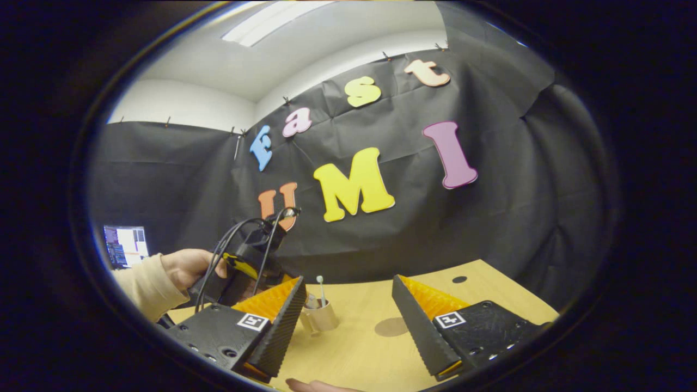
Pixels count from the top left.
What depth would a depth sensor at the camera report for the point at [375, 253]? Approximately 72.7 centimeters.
What distance separates the point at [458, 182] from the camera? Approximately 56.1 centimeters.
The point at [355, 145] vs the point at [446, 237]: how much deeper into the scene is the first? Approximately 21.3 centimeters.
I need to know if the point at [291, 270] is closer than 170 centimeters to the camera. Yes or no? Yes.
Is the point at [272, 318] at less than 3 centimeters from the camera? Yes or no? No.
